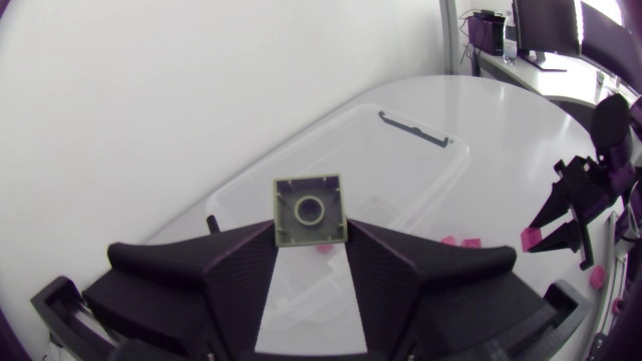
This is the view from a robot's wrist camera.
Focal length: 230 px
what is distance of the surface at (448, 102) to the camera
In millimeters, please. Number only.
604
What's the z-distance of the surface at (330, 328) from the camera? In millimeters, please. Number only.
259
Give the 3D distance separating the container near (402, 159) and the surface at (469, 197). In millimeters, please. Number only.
168
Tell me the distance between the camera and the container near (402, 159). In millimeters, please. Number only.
340
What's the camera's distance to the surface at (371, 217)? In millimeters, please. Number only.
390
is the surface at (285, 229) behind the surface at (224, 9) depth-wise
No
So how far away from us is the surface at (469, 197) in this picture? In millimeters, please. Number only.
350
